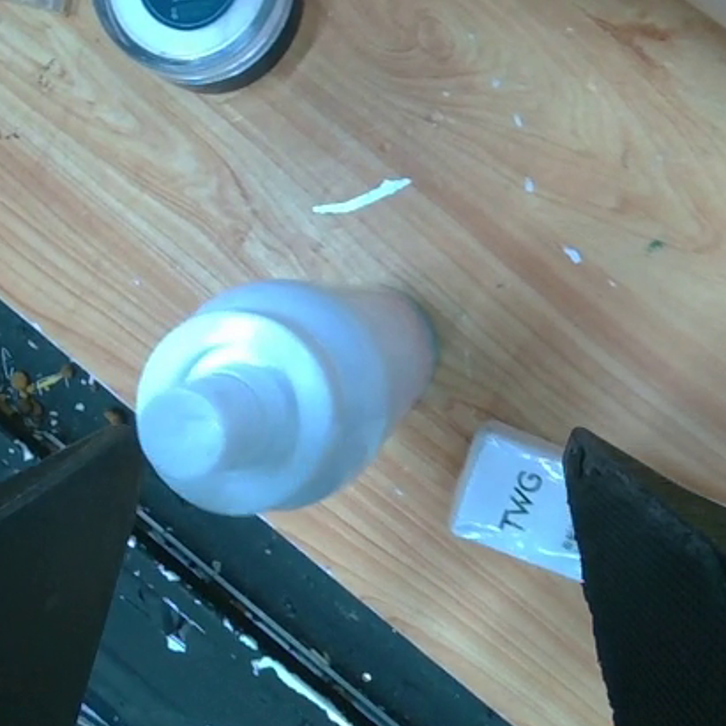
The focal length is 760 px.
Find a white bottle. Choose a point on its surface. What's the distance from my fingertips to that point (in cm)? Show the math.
Where the fingertips would meet: at (344, 449), depth: about 14.9 cm
White bottle: at (278, 394), depth: about 11.7 cm
Ahead = object depth - fingertip depth = 11.7 - 14.9 = -3.2 cm
Right of the fingertips: about -0.9 cm
Down from the fingertips: about -1.3 cm
Straight-line distance = sqrt(ahead^2 + right^2 + down^2) = sqrt((-3.2)^2 + (-0.9)^2 + (-1.3)^2) = 3.6 cm
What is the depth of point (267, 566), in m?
0.287
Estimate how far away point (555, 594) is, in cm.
25.4
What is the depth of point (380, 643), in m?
0.282
